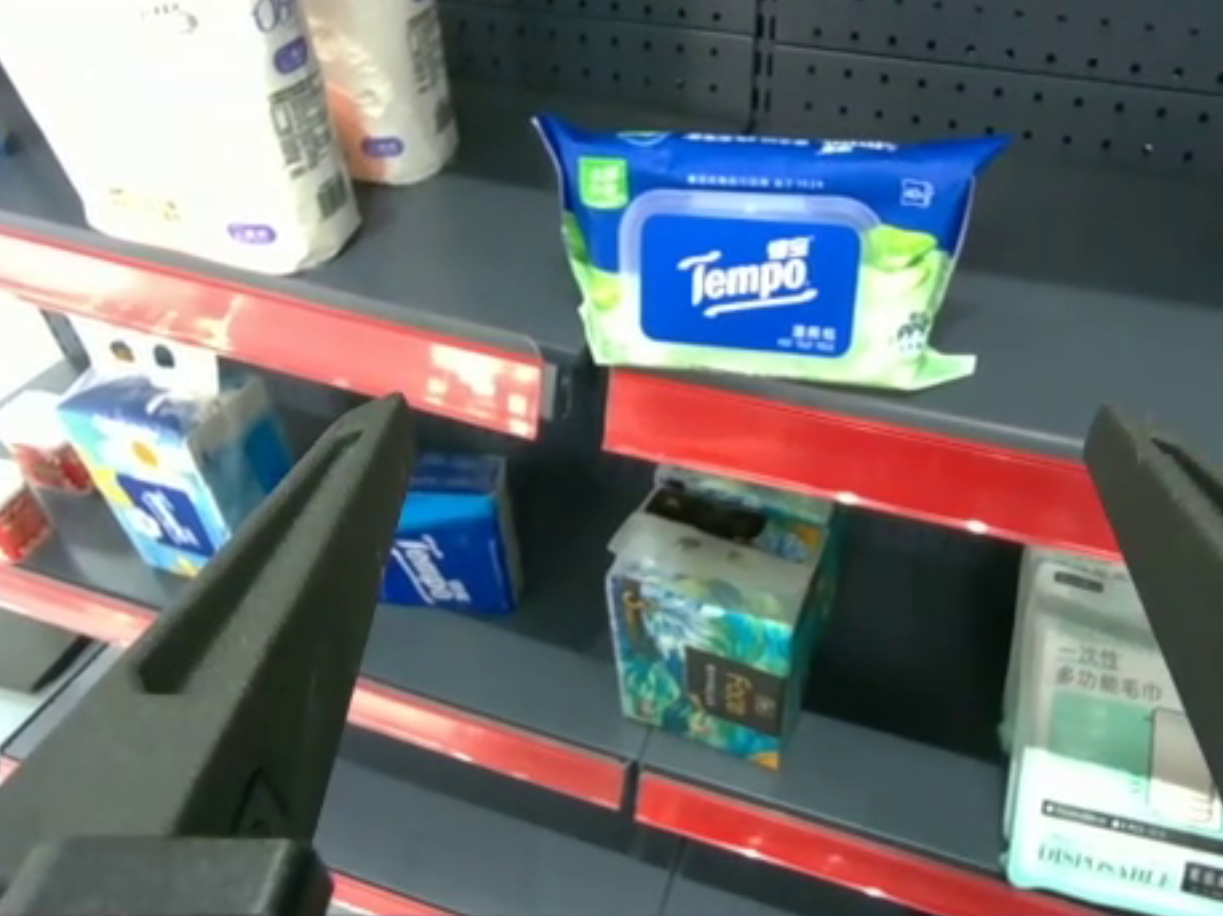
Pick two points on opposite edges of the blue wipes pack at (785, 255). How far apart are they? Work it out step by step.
Physical span: about 17.2 cm
Opposite edges: (566, 245), (950, 264)
Span in pixels = sqrt((950 - 566)^2 + (264 - 245)^2) = 384 px
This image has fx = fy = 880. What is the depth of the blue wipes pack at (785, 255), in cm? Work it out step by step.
Distance from the camera = focal length * physical span / span in pixels = 880 * 17.2 / 384 = 39.4 cm
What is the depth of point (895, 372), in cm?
39.0
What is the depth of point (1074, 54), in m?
0.539
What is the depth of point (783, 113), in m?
0.617
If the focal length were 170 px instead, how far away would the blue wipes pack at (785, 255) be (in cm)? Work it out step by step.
Distance from the camera = focal length * physical span / span in pixels = 170 * 17.2 / 384 = 7.6 cm
